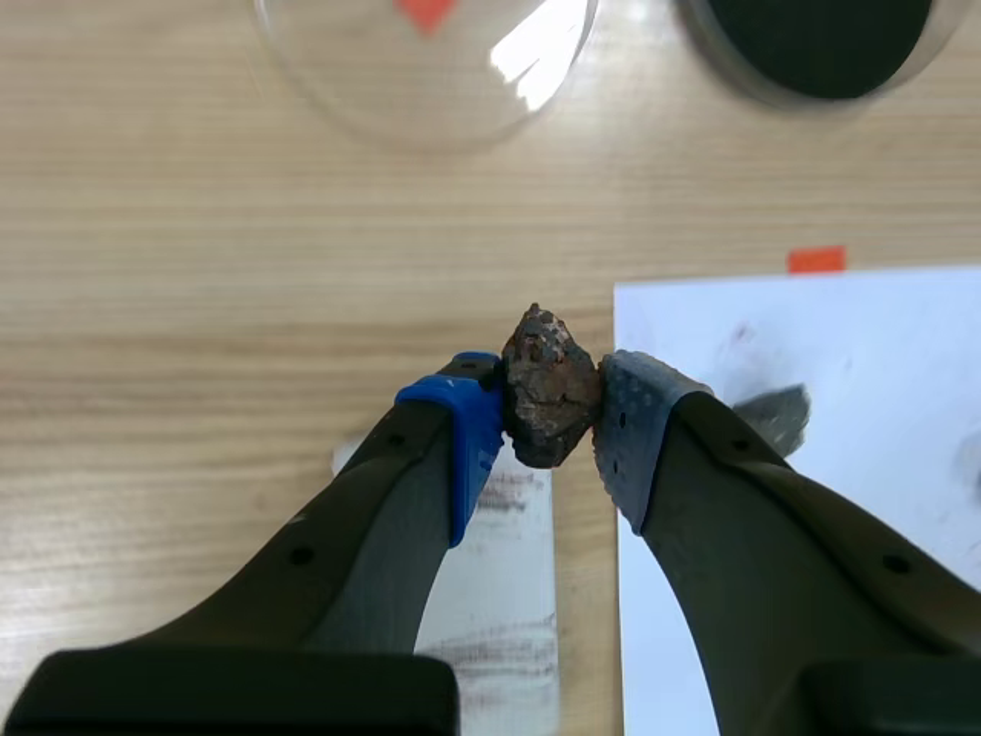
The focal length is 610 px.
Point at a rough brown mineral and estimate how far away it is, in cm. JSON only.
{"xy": [554, 387], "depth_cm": 13.8}
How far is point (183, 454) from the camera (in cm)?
17.1
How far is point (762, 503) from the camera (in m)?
0.091
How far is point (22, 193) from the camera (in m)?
0.156
